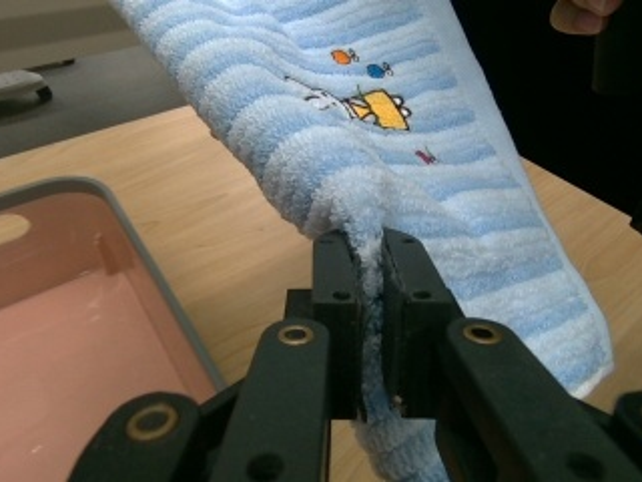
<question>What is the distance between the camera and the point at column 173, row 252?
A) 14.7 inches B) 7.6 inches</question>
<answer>A) 14.7 inches</answer>
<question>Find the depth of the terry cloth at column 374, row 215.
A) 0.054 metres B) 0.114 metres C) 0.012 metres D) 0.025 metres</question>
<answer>B) 0.114 metres</answer>
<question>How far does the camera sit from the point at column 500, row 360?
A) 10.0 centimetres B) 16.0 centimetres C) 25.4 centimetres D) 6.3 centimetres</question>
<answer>D) 6.3 centimetres</answer>
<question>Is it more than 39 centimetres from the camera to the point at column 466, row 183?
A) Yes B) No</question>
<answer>B) No</answer>
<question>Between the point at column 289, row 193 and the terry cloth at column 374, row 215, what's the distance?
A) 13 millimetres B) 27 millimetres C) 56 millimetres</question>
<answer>B) 27 millimetres</answer>
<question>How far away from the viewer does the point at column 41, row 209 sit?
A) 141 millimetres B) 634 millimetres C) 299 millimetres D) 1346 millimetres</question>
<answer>C) 299 millimetres</answer>
